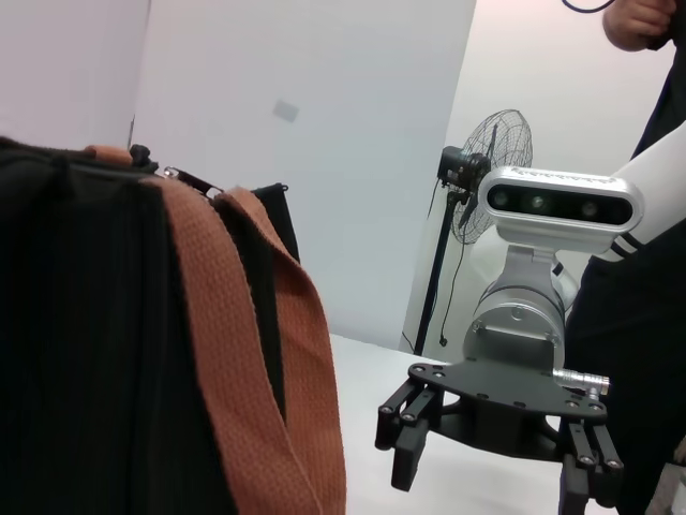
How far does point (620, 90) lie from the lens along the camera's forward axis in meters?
2.293

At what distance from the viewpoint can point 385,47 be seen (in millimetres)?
797

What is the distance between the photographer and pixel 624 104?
2301 mm

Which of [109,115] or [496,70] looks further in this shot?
[496,70]

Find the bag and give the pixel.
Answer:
(97, 354)

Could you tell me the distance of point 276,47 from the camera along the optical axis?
0.810 m

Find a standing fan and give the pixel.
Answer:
[489,160]

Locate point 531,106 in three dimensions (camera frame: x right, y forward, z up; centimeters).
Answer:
(69.6, 234.5, 54.8)

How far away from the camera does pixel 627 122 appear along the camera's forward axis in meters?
2.312

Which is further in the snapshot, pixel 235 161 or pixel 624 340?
pixel 624 340

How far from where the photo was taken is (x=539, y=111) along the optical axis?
7.687 ft

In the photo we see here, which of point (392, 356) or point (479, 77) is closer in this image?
point (392, 356)

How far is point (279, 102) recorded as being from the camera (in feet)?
2.700

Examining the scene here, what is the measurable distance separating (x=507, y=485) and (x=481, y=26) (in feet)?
6.854

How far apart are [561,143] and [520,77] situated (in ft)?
0.904

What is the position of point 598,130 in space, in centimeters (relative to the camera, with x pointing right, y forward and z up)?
(92.9, 233.0, 46.0)

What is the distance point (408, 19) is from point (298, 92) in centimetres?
15.8

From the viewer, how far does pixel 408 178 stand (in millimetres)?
825

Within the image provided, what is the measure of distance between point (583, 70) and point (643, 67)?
0.197 metres

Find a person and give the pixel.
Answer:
(643,21)
